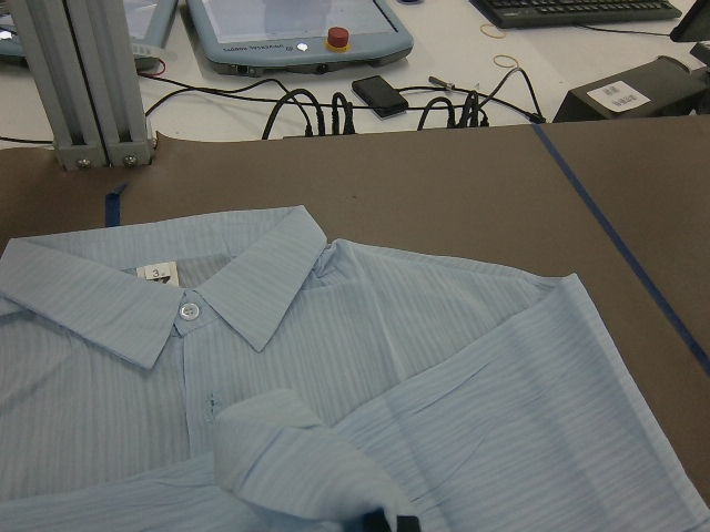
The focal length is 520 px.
Camera distance of the point at x=604, y=464?
=> In this image, the depth of the point at x=604, y=464 is roughly 12.0 inches.
Give an estimate of the distance between the point at x=668, y=234 and the point at x=366, y=120.
=> The point at x=668, y=234 and the point at x=366, y=120 are 14.8 inches apart.
Would you say the point at x=668, y=234 lies more than 30 inches from where the camera is? Reply YES or NO.
=> NO.
Depth to the point at x=70, y=84, please.
=> The point at x=70, y=84 appears at a camera distance of 13.4 inches.
Along the viewing direction, how far away is the point at x=366, y=120?
=> The point at x=366, y=120 lies at roughly 26.4 inches from the camera.
